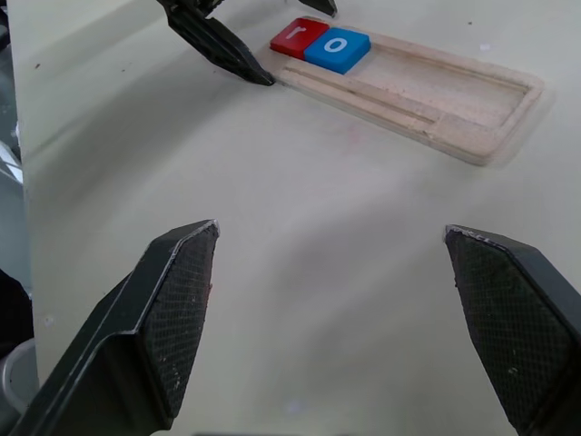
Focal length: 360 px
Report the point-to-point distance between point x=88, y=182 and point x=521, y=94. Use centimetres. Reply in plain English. ~25 centimeters
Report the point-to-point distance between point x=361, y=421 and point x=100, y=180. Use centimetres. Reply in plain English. ~20 centimeters
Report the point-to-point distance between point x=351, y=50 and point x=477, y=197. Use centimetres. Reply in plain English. ~12 centimeters
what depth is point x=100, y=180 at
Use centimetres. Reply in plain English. Estimated at 23 centimeters.
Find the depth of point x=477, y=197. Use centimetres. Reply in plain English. About 15 centimeters.
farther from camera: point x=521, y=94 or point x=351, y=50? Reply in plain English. point x=351, y=50
